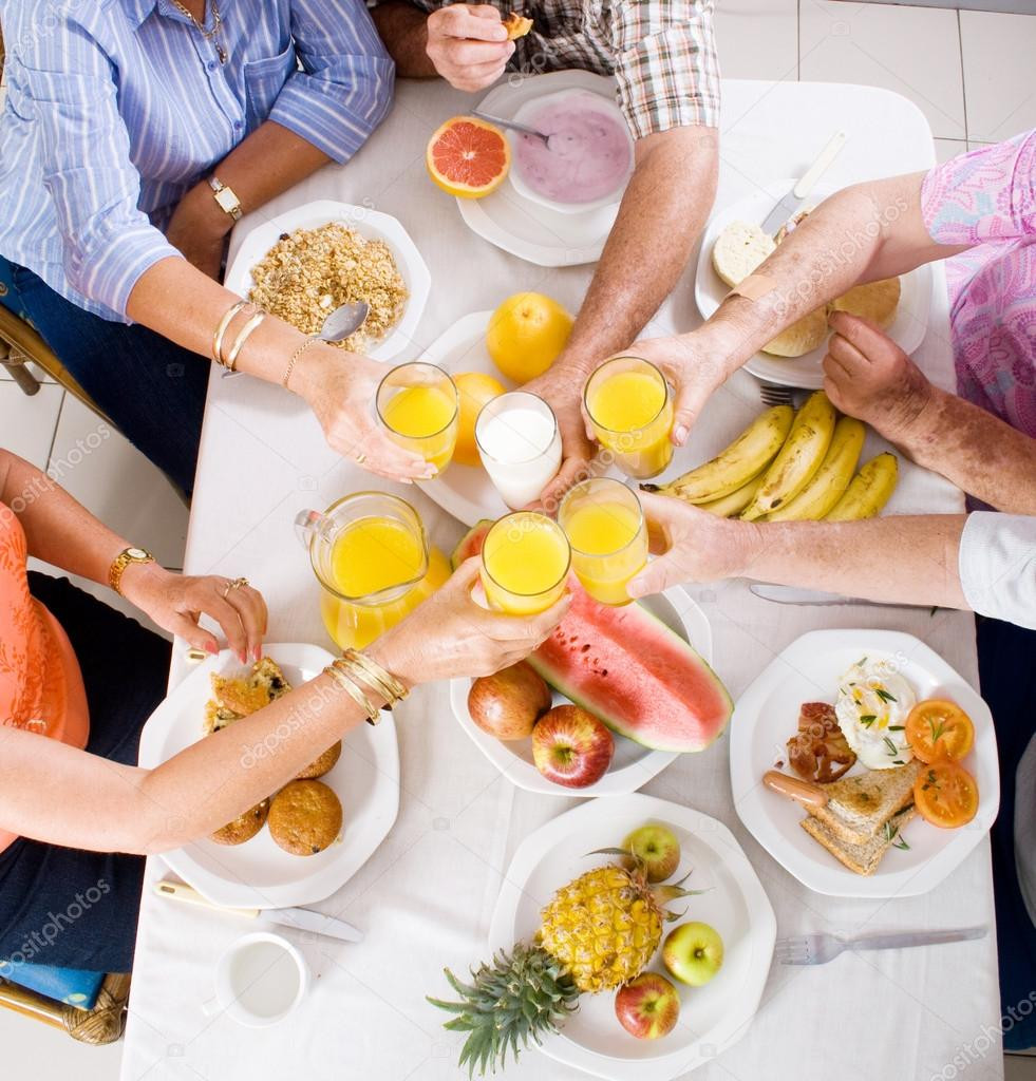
Measured end to end, the watermelon slice at (627, 670) is approximately 0.31 m.
The span of the white plate at (782, 721) from edge to edge is 0.26 m.
The real-world width of the watermelon slice at (627, 670) is close to 0.11 m.
The real-world length of the butter knife at (267, 913) comes to approximately 0.20 m.
The longest measurement of the dinner fork at (839, 944) is around 0.20 m.
The physical length of the banana bunch comes to roughly 0.25 m.
